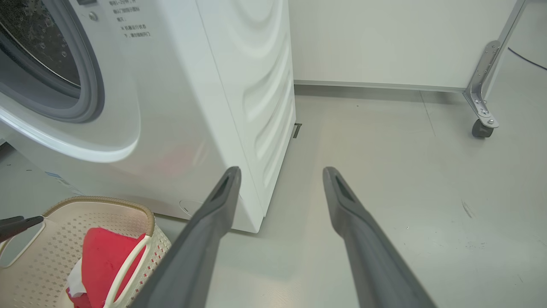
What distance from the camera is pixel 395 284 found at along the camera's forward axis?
0.178 ft

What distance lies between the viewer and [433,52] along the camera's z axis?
624 millimetres

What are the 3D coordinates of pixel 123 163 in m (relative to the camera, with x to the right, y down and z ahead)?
(-0.256, -0.012, 0.362)

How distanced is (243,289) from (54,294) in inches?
15.56

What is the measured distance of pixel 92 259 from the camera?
0.368 m

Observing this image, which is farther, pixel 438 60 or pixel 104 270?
pixel 438 60

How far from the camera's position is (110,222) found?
47.3cm

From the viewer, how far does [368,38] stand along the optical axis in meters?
0.650

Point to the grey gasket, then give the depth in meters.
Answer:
(85, 85), 0.268 meters

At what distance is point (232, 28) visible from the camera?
272 mm

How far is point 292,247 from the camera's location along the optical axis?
465mm

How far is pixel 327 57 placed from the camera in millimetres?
727

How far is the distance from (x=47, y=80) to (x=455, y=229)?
2.864 ft

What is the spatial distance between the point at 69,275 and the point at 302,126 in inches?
28.76

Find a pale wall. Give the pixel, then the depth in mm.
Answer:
[384, 39], 638 mm

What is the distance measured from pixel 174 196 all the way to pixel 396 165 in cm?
57.2

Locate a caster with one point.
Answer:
[482,130]

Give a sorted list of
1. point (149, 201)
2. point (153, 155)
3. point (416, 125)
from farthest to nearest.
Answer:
1. point (416, 125)
2. point (149, 201)
3. point (153, 155)

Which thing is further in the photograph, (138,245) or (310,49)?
(310,49)

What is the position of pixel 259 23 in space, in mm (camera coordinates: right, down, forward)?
(-20, -248, 352)
